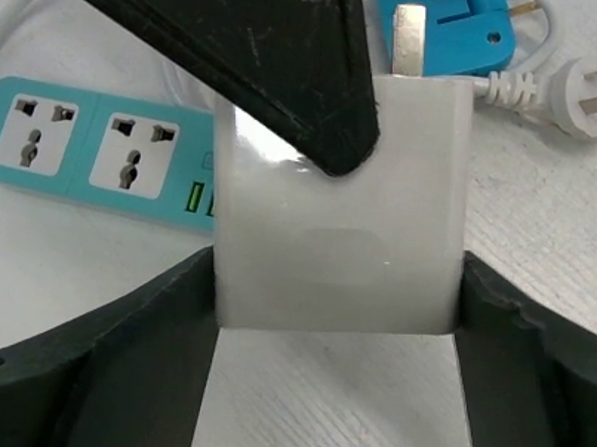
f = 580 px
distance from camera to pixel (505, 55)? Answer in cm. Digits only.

23.9

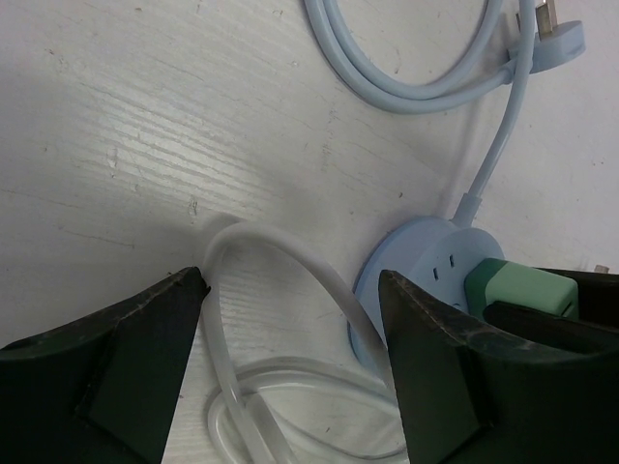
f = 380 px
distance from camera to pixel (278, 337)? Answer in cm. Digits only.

18.3

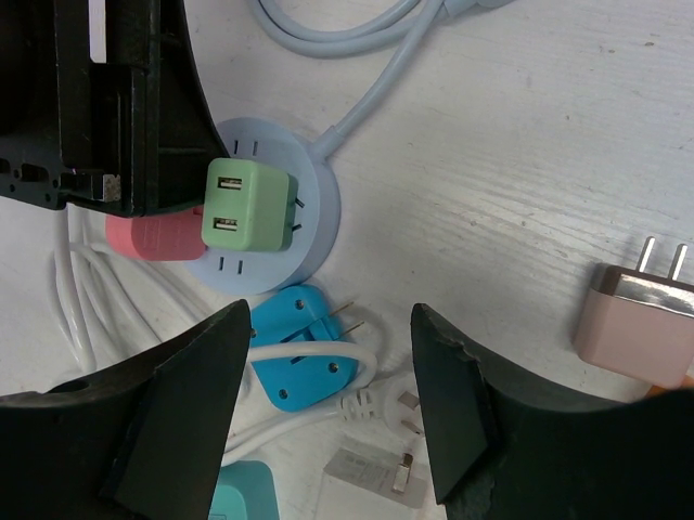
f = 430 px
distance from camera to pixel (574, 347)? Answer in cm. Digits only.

20.4

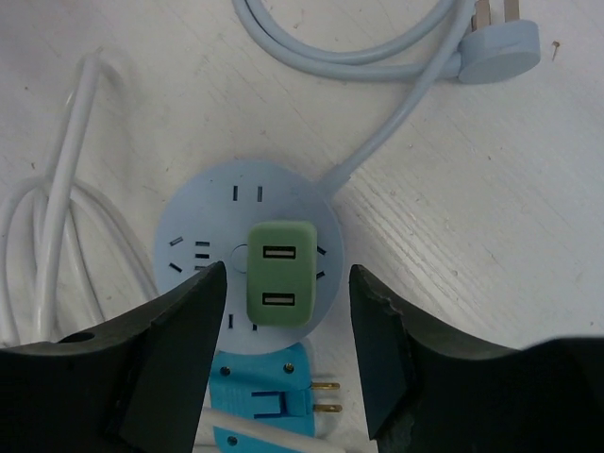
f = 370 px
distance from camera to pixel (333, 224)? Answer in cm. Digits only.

18.3

